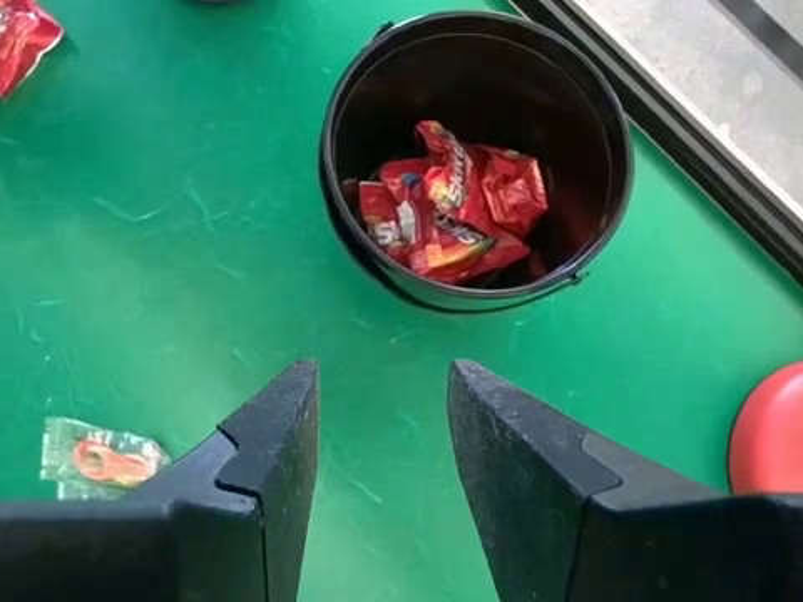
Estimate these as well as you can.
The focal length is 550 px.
Operator check: the red pack at (10,34) left or right of TCP? Answer: left
If the hand keeps moving straight where it points, how far until the fingertips are level with the red pack at (10,34)? I need it in millimeters. Answer: 320
To aim straight at the red pack at (10,34), how far up or down in the tool frame should the gripper travel? I need it in millimeters. Positive means up. Answer: 95
